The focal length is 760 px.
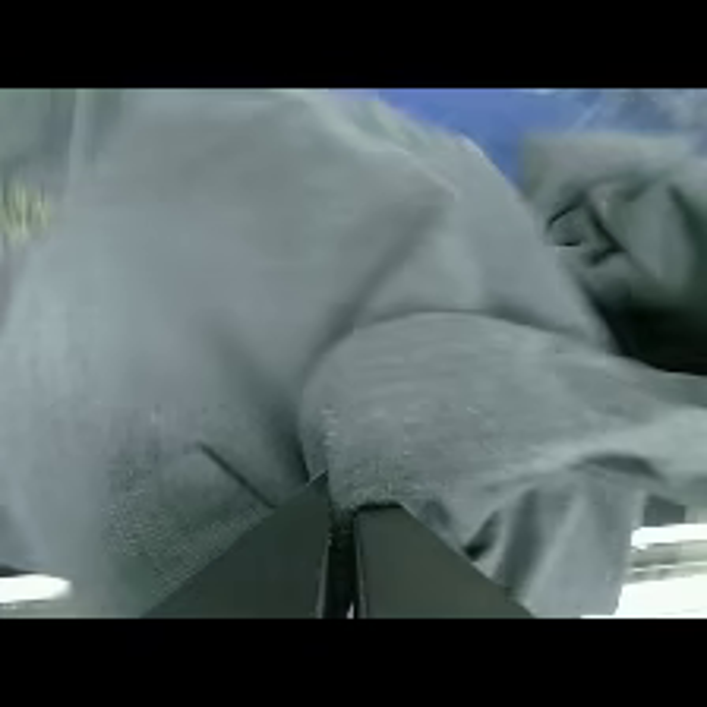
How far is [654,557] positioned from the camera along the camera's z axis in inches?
23.10

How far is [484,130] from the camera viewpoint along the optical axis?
0.456 metres
